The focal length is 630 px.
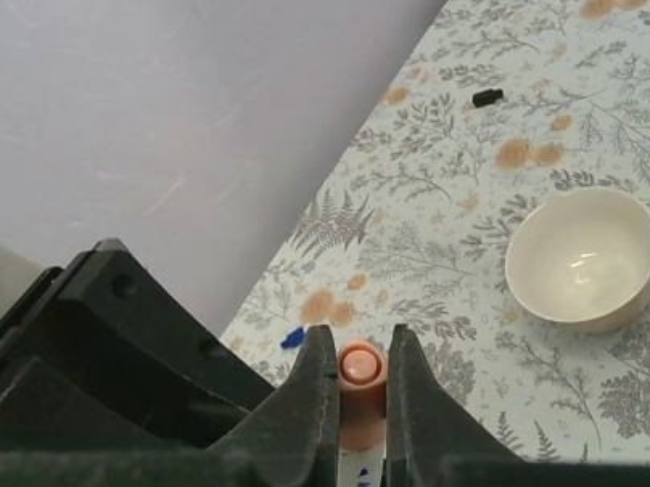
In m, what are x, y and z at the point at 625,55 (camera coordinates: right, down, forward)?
(0.300, -0.188, 0.614)

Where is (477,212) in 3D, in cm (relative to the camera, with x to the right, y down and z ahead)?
(15.2, -3.0, 62.5)

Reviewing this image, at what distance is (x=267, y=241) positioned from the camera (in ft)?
2.72

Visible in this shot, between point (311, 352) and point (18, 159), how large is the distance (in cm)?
59.7

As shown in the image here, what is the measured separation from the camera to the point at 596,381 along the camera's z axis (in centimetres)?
46.2

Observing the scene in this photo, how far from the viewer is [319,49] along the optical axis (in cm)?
80.5

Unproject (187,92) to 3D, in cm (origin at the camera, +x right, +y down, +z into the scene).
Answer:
(-15.1, -16.7, 71.9)

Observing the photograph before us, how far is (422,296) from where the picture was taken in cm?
61.3

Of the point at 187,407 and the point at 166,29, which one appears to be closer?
the point at 187,407

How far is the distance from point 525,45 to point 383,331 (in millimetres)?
369

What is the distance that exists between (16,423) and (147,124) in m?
0.58

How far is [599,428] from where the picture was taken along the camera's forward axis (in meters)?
0.44

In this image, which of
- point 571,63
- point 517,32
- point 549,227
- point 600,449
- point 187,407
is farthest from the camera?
point 517,32

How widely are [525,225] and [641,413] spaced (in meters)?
0.17

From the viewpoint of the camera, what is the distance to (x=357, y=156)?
0.80 meters

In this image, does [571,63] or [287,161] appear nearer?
[571,63]

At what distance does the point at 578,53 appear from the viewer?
653 millimetres

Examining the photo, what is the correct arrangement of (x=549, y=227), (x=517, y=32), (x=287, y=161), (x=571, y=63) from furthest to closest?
(x=287, y=161)
(x=517, y=32)
(x=571, y=63)
(x=549, y=227)

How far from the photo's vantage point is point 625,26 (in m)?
0.63

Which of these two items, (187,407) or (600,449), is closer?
(187,407)

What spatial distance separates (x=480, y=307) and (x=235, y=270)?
35.4cm

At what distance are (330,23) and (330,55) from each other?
3.9cm

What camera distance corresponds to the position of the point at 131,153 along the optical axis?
0.70 meters
